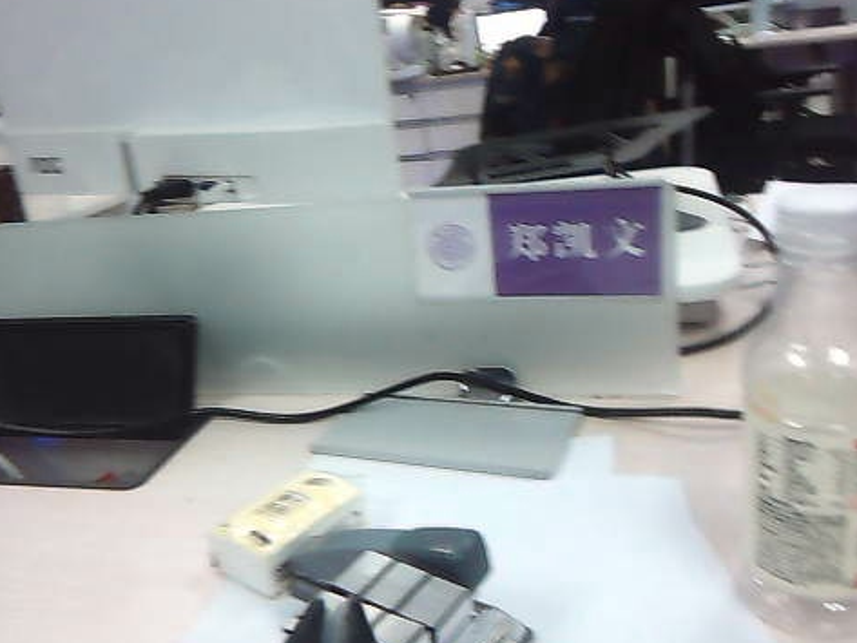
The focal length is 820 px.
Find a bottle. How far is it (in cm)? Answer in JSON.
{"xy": [821, 372], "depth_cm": 34.7}
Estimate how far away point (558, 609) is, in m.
0.418
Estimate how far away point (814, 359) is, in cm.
34.8
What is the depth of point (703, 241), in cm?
78.2
